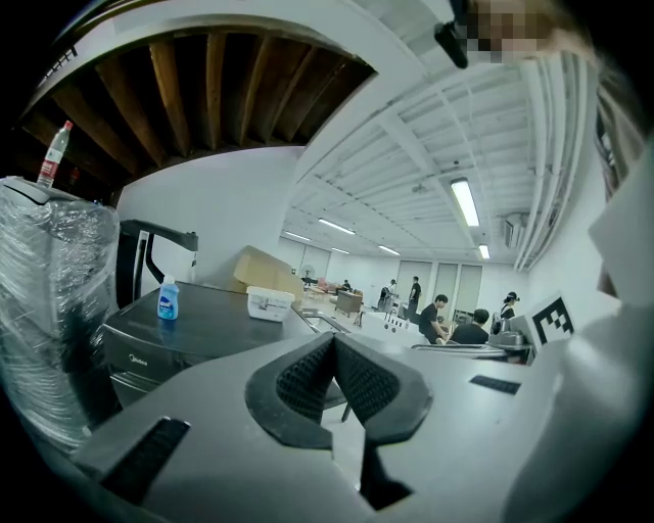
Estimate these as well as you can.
<question>Pixel x=457, y=271 or the machine at x=204, y=319, farther from camera?</question>
<answer>pixel x=457, y=271</answer>
<question>Pixel x=365, y=320 or pixel x=298, y=287, farther from camera?</question>
<answer>pixel x=365, y=320</answer>
<question>Pixel x=407, y=274 or pixel x=261, y=269, farther from camera?</question>
<answer>pixel x=407, y=274</answer>
